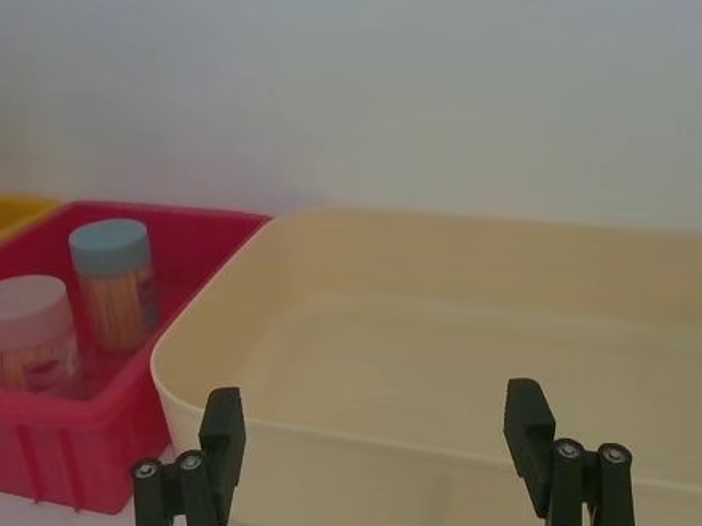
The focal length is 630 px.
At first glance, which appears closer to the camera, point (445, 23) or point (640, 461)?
point (640, 461)

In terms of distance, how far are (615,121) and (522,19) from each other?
3.63 inches

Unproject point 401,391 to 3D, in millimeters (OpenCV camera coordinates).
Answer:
(32, 82, 402)

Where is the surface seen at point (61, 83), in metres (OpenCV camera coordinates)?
(-0.227, -0.141, 0.489)

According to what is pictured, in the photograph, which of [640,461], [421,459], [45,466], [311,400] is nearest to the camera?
[421,459]

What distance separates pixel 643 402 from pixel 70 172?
464mm

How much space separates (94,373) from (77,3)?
0.272 metres

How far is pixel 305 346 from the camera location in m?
0.446

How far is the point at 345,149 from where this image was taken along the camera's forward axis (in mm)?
466

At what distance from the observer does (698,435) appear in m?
0.365

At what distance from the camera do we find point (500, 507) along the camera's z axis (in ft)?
0.799

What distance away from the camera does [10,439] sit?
11.50 inches

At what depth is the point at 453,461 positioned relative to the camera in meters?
0.236

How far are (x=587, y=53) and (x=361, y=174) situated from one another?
17.4 cm

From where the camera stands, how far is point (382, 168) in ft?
1.532

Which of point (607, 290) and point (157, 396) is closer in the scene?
point (157, 396)

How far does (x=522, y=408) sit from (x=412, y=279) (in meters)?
0.326

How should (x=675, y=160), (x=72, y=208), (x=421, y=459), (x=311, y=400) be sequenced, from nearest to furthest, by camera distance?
(x=421, y=459) → (x=311, y=400) → (x=675, y=160) → (x=72, y=208)

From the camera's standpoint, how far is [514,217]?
456 mm

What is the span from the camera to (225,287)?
0.384m

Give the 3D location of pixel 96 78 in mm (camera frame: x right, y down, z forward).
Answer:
(-196, -142, 482)

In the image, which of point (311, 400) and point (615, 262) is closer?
point (311, 400)

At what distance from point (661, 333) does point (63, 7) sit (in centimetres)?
50.1
